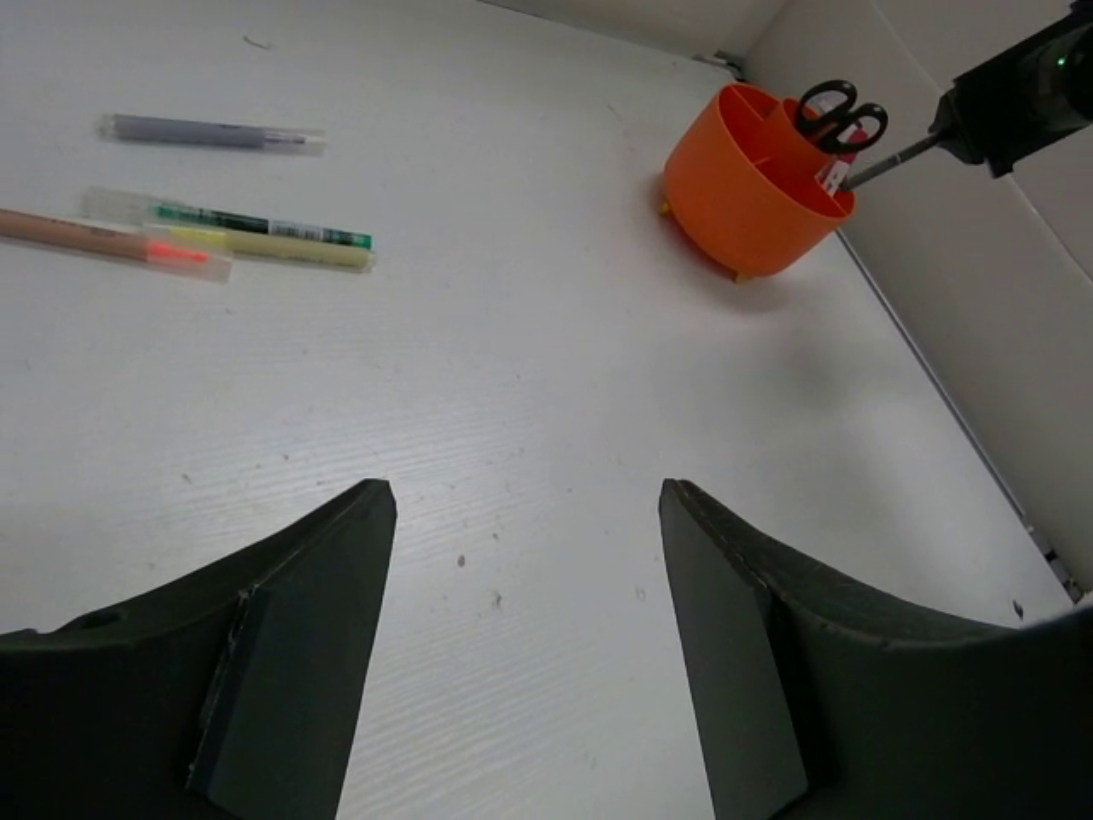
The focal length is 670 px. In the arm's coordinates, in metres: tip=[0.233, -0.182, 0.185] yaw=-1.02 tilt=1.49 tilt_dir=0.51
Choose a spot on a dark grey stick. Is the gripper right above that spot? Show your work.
Dark grey stick: pixel (214, 132)
Going straight down, the gripper lands at: (338, 670)
Gap right in the image ≈ -0.123 m
Gap up in the image ≈ 0.277 m
Image right, in the arm's axes = (cos(yaw), sin(yaw)) = (cos(-1.02), sin(-1.02)) = (0.523, -0.852)
Image up, in the arm's axes = (-sin(yaw), cos(yaw)) = (0.852, 0.523)
Move = gap right * image right + gap up * image up = -0.123 * (0.523, -0.852) + 0.277 * (0.852, 0.523) = (0.172, 0.250) m
New position = tip + move = (0.233, -0.182) + (0.172, 0.250) = (0.405, 0.068) m
Length of the move = sqrt(0.172^2 + 0.250^2) = 0.303 m
Lined up (within 0.02 m)? 0.303 >= 0.02, so no
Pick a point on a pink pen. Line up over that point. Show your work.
Pink pen: pixel (113, 240)
Going straight down, the gripper lands at: (338, 670)
Gap right in the image ≈ -0.142 m
Gap up in the image ≈ 0.179 m
Image right, in the arm's axes = (cos(yaw), sin(yaw)) = (cos(-1.02), sin(-1.02)) = (0.523, -0.852)
Image up, in the arm's axes = (-sin(yaw), cos(yaw)) = (0.852, 0.523)
Move = gap right * image right + gap up * image up = -0.142 * (0.523, -0.852) + 0.179 * (0.852, 0.523) = (0.078, 0.215) m
New position = tip + move = (0.233, -0.182) + (0.078, 0.215) = (0.311, 0.033) m
Length of the move = sqrt(0.078^2 + 0.215^2) = 0.229 m
Lined up to begin with (within 0.02 m)? 0.229 >= 0.02, so no
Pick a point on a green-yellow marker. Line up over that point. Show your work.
Green-yellow marker: pixel (257, 228)
Going straight down, the gripper lands at: (338, 670)
Gap right in the image ≈ -0.086 m
Gap up in the image ≈ 0.219 m
Image right, in the arm's axes = (cos(yaw), sin(yaw)) = (cos(-1.02), sin(-1.02)) = (0.523, -0.852)
Image up, in the arm's axes = (-sin(yaw), cos(yaw)) = (0.852, 0.523)
Move = gap right * image right + gap up * image up = -0.086 * (0.523, -0.852) + 0.219 * (0.852, 0.523) = (0.142, 0.188) m
New position = tip + move = (0.233, -0.182) + (0.142, 0.188) = (0.375, 0.006) m
Length of the move = sqrt(0.142^2 + 0.188^2) = 0.236 m
Lined up to begin with (within 0.02 m)? 0.236 >= 0.02, so no
